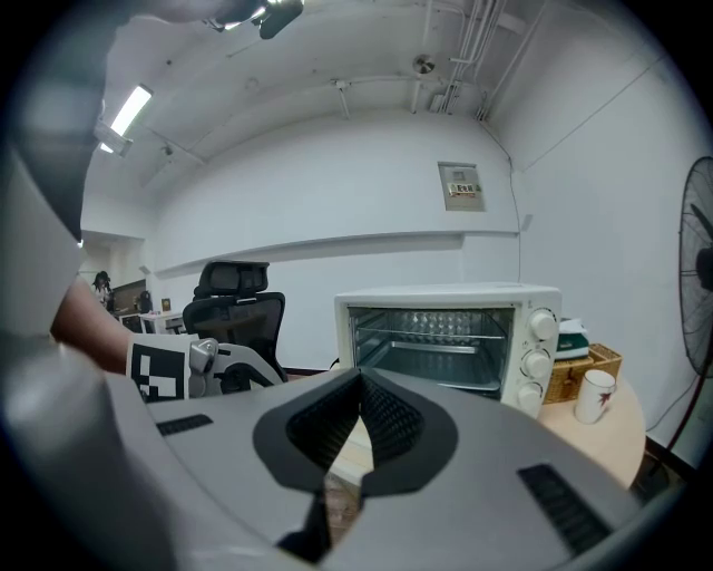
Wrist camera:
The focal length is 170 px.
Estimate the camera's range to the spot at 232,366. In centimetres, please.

16 centimeters.

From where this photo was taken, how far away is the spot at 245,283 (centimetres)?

67 centimeters.

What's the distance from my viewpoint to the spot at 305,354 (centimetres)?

177 centimeters.

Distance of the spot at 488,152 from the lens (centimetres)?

130 centimeters.

